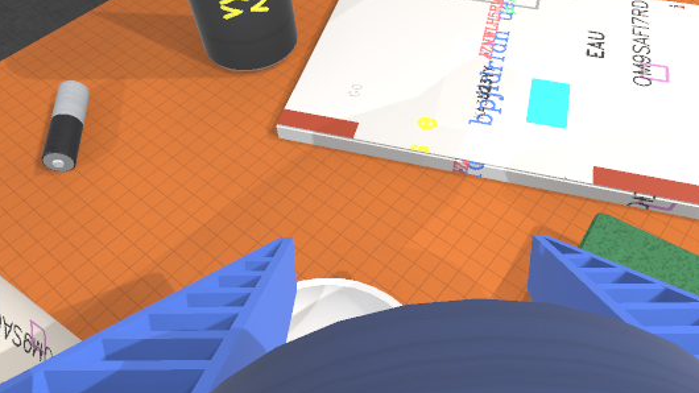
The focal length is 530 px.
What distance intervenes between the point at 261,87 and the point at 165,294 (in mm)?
126

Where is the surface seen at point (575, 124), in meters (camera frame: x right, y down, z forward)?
(0.111, -0.035, 0.257)

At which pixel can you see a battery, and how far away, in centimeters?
(66, 127), 26.7 centimeters

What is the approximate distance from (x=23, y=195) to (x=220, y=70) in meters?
0.117

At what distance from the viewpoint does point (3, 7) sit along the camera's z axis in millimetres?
1416

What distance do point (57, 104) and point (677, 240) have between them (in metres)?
0.300

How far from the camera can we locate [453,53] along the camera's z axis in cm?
29.2

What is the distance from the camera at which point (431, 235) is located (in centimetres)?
23.5

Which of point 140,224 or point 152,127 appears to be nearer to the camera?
point 140,224

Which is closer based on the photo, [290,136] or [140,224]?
[140,224]

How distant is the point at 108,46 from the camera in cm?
32.3

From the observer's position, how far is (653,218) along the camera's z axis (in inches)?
9.21

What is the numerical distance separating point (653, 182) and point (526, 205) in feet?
0.187

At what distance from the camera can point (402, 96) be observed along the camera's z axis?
274 millimetres

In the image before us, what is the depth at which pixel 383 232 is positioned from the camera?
9.33 inches

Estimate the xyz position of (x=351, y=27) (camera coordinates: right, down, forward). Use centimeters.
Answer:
(0.1, -9.7, 31.0)

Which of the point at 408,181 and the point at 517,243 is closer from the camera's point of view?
the point at 517,243

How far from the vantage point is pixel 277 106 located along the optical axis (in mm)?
287

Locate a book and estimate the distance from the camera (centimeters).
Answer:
(534, 91), 27.2 centimeters
